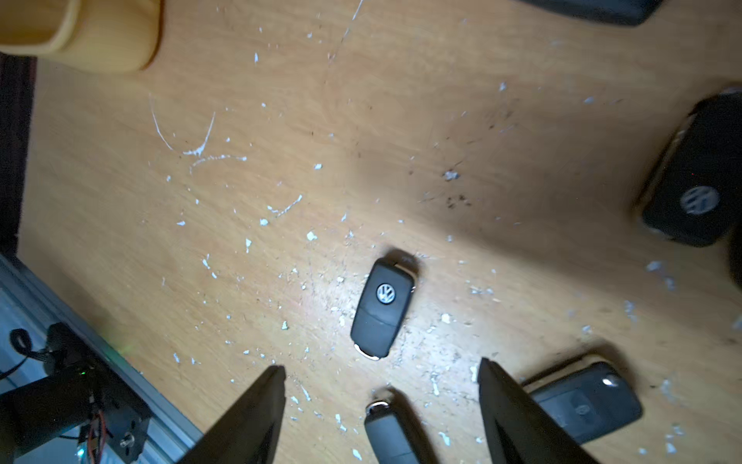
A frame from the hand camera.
<question>Hey, is the black car key located at (390, 284) within 5 cm of your fingertips right now?
(A) Yes
(B) No</question>
<answer>(B) No</answer>
